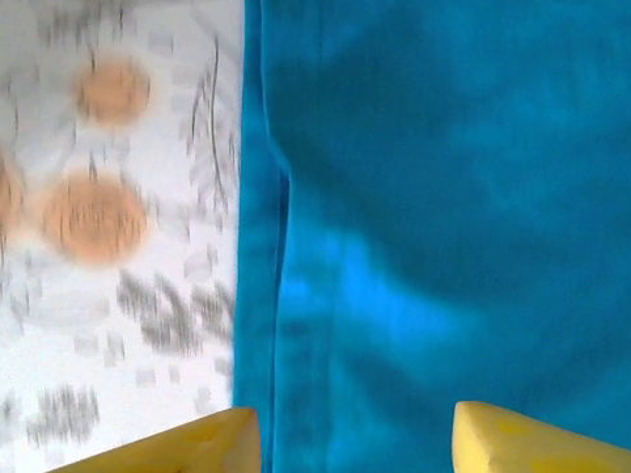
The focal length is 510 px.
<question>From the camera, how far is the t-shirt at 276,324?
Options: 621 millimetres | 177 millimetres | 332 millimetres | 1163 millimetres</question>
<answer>177 millimetres</answer>
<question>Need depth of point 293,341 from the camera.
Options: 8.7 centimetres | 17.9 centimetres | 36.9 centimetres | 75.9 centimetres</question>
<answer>17.9 centimetres</answer>
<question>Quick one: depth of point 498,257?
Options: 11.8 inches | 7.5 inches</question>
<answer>7.5 inches</answer>
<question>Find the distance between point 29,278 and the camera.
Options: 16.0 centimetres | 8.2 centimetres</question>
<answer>16.0 centimetres</answer>
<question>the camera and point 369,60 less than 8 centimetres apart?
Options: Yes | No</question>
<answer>No</answer>
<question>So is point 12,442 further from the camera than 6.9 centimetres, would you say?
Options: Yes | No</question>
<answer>Yes</answer>
